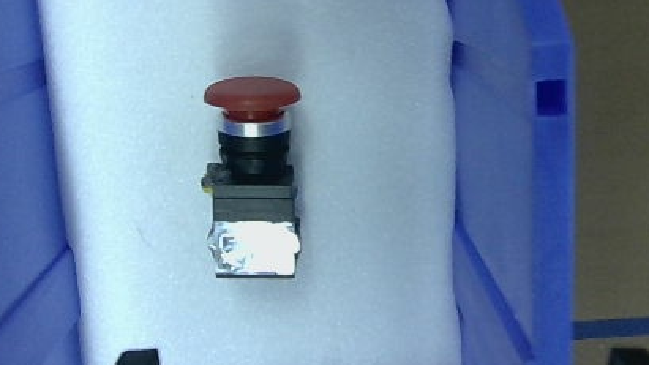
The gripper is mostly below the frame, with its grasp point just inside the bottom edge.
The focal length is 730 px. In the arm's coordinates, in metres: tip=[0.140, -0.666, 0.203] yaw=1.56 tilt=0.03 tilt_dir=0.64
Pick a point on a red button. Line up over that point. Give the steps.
Red button: pixel (251, 98)
Where the gripper would land: (357, 182)
Gap right in the picture ≈ -0.041 m
Gap up in the picture ≈ 0.043 m
Picture right, in the arm's axes = (cos(yaw), sin(yaw)) = (cos(1.56), sin(1.56)) = (0.011, 1.000)
Picture up, in the arm's axes = (-sin(yaw), cos(yaw)) = (-1.000, 0.011)
Move = gap right × picture right + gap up × picture up = -0.041 × (0.011, 1.000) + 0.043 × (-1.000, 0.011) = (-0.043, -0.041) m
New position = tip + move = (0.140, -0.666) + (-0.043, -0.041) = (0.097, -0.707) m
Length of the move = √((-0.043)² + (-0.041)²) = 0.059 m
Lined up before the move (within 0.02 m)? 0.059 ≥ 0.02, so no
